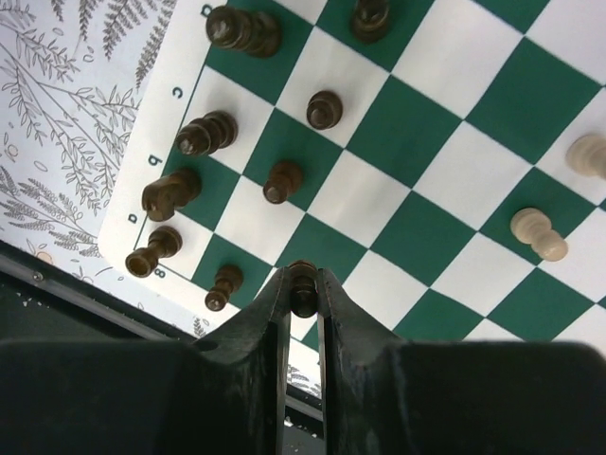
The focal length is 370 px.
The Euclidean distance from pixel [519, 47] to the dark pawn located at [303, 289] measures 5.0 inches.
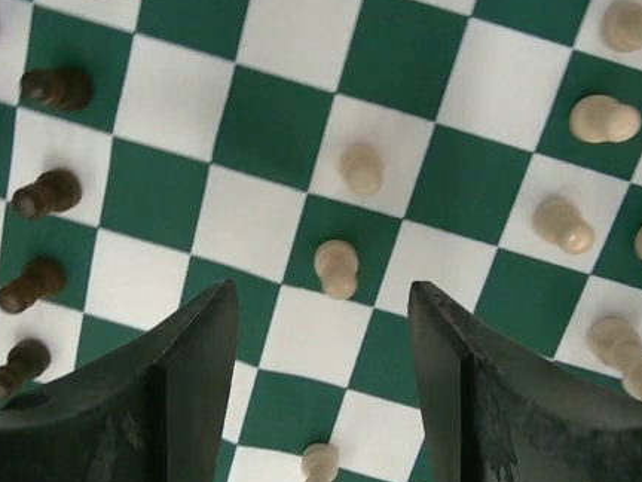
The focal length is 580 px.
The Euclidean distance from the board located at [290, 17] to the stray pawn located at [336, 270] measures 3.5 inches.
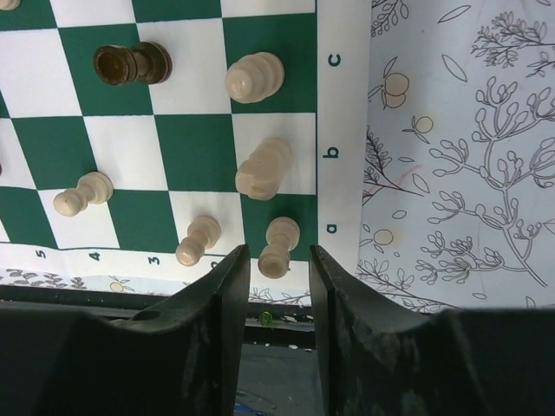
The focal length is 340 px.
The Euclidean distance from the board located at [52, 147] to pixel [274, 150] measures 4.6 inches.
